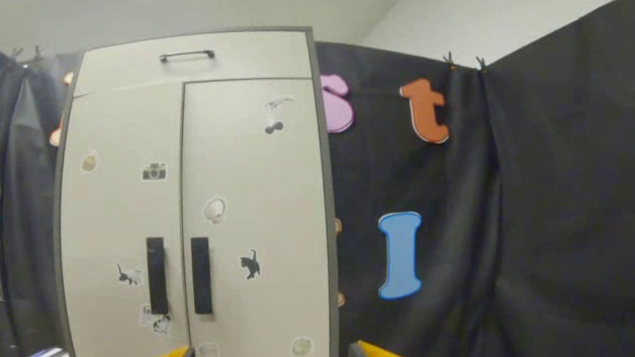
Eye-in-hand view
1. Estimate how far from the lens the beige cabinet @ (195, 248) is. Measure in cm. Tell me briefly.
Along the camera's viewing axis, the beige cabinet @ (195, 248) is 50.7 cm out.
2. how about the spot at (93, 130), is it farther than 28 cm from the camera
Yep.
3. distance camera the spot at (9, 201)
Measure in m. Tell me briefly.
The camera sees the spot at (9, 201) at a depth of 0.663 m.
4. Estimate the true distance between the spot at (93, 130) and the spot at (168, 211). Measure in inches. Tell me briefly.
As the crow flies, the spot at (93, 130) to the spot at (168, 211) is 9.7 in.
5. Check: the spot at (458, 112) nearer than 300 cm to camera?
Yep.
